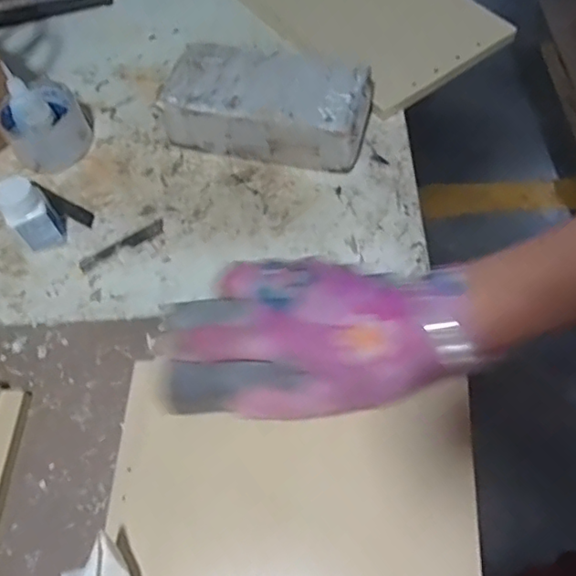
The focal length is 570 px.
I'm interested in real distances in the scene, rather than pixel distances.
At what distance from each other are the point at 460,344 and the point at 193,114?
1.300 feet

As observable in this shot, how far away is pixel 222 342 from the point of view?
32.5 centimetres

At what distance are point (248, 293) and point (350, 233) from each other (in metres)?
0.240

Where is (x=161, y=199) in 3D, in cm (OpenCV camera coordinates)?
(-13.2, -9.2, 59.5)

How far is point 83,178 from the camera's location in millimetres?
622

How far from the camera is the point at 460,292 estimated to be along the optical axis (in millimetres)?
298

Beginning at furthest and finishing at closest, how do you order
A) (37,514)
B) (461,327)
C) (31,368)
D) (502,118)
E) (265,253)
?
(502,118)
(265,253)
(31,368)
(37,514)
(461,327)

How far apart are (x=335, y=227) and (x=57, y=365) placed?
0.928 ft

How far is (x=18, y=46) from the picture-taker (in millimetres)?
758

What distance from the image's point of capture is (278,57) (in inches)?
23.27

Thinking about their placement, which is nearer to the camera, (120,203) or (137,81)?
(120,203)

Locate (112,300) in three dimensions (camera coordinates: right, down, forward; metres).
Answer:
(-0.165, 0.012, 0.537)

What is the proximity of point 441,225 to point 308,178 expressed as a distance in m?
1.151

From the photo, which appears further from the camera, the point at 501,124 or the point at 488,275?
the point at 501,124

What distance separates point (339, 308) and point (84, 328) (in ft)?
0.936

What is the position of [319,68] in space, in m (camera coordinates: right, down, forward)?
(0.031, -0.222, 0.577)

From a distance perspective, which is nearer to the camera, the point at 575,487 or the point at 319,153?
the point at 319,153

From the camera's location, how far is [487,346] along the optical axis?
11.53 inches

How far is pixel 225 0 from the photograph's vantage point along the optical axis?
2.488 feet

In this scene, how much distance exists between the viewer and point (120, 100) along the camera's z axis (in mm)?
680

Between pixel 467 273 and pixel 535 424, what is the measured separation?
125.7 centimetres

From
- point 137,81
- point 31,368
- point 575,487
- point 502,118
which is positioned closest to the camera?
point 31,368

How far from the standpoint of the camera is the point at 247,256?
547mm
